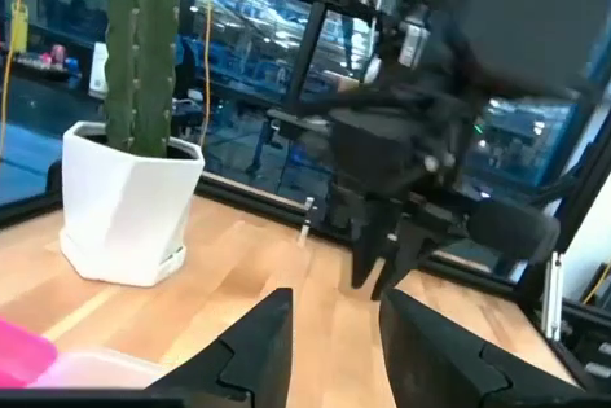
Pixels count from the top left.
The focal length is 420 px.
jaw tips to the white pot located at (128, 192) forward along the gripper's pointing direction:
28 cm
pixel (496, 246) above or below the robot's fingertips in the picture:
above
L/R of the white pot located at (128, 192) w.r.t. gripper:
left
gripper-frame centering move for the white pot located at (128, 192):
17 cm to the left, then 4 cm down
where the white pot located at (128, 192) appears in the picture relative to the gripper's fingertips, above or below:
above
